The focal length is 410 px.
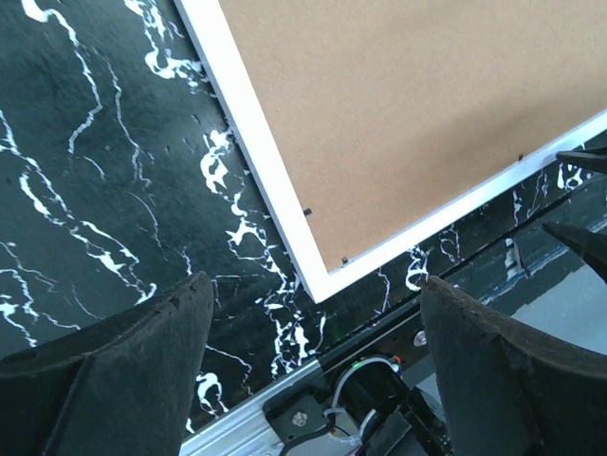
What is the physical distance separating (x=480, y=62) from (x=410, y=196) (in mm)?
114

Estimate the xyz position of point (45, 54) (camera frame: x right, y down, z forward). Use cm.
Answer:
(-13.5, -9.1, 21.9)

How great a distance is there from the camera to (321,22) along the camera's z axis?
0.249 meters

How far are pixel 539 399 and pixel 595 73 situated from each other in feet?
1.335

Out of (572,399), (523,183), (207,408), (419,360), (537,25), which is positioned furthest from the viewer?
(419,360)

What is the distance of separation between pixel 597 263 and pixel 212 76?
0.329 m

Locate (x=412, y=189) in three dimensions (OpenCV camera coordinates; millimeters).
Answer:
(88, -31, 328)

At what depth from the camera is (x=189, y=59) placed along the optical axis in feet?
0.809

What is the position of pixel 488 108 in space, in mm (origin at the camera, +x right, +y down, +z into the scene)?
(151, -97, 327)

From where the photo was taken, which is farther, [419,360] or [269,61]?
[419,360]

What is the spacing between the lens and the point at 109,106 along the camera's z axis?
240 millimetres

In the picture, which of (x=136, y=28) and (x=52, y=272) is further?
(x=52, y=272)

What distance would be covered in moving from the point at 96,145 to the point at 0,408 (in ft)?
0.726

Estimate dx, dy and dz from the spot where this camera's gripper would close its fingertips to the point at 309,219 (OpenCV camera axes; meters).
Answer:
(0.000, -0.025, 0.151)

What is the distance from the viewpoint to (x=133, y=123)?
249 millimetres

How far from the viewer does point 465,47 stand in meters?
0.295

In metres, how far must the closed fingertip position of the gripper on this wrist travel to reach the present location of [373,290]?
0.246

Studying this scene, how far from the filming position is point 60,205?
251 millimetres

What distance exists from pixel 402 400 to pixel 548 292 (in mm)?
301

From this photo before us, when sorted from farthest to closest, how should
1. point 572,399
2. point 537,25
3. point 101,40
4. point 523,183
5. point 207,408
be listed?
point 523,183 → point 207,408 → point 537,25 → point 101,40 → point 572,399

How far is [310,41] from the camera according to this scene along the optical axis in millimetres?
251

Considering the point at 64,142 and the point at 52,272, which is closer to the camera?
the point at 64,142

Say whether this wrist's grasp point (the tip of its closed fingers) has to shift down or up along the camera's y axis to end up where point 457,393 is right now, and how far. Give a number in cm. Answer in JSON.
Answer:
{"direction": "down", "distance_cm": 2.5}

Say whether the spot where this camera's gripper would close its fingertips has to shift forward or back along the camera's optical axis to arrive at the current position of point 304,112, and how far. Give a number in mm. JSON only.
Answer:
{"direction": "forward", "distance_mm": 118}

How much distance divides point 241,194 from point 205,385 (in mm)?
170

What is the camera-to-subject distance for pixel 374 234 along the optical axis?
33.1cm

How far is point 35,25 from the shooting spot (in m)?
0.213
